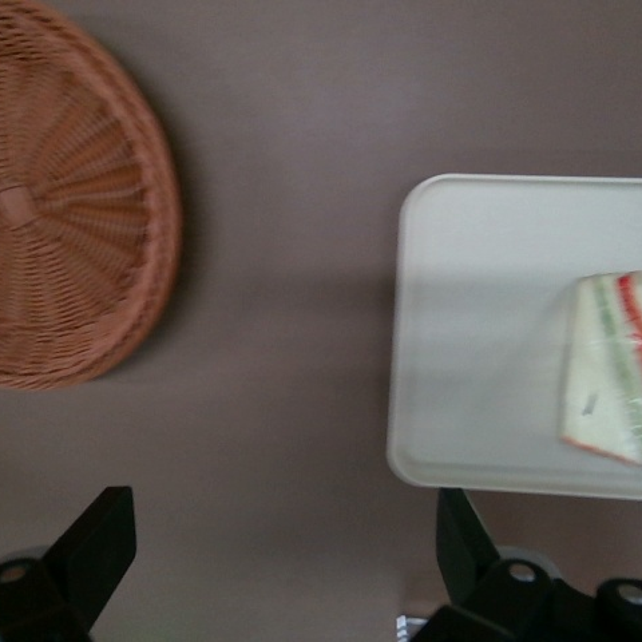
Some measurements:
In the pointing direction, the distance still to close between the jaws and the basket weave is 279 mm.
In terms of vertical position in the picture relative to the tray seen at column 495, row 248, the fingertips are further down.
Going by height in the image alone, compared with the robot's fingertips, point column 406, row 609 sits lower.
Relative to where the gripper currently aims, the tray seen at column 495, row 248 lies 145 mm right and 73 mm up.
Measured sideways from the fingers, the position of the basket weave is 222 mm left.
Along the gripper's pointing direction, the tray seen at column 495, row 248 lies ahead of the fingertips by 259 mm.
